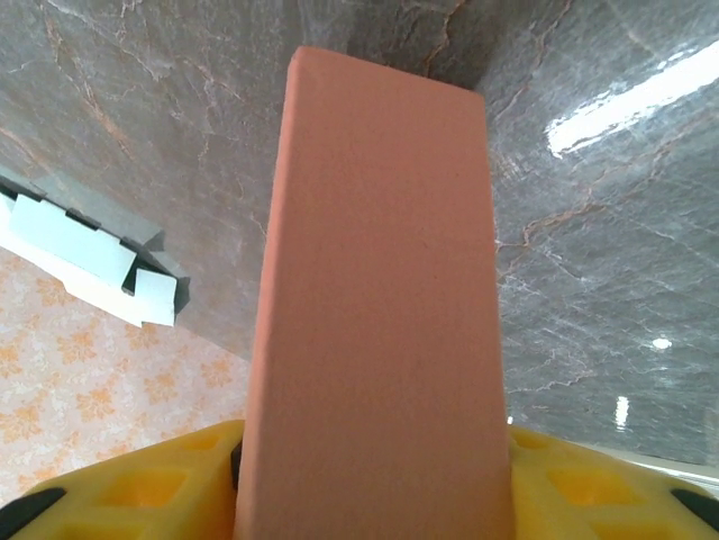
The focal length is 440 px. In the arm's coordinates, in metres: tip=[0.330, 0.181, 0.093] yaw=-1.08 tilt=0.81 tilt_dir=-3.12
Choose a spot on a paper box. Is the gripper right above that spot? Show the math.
Paper box: at (376, 303)
Where the gripper would land: (480, 168)
Offset right in the image ~ -0.006 m
Offset up in the image ~ 0.033 m (measured in the arm's xy plane; from this camera angle, the point appears below the landing spot)
Image right, in the arm's axes = (cos(yaw), sin(yaw)) = (cos(-1.08), sin(-1.08)) = (0.471, -0.882)
Image up, in the arm's axes = (-sin(yaw), cos(yaw)) = (0.882, 0.471)
Move = offset right * image right + offset up * image up = -0.006 * (0.471, -0.882) + 0.033 * (0.882, 0.471) = (0.026, 0.021) m
Target = tip + move = (0.330, 0.181) + (0.026, 0.021) = (0.356, 0.202) m
Length of the move = sqrt(0.026**2 + 0.021**2) = 0.033 m
Lined up (within 0.02 m)? 0.033 >= 0.02, so no
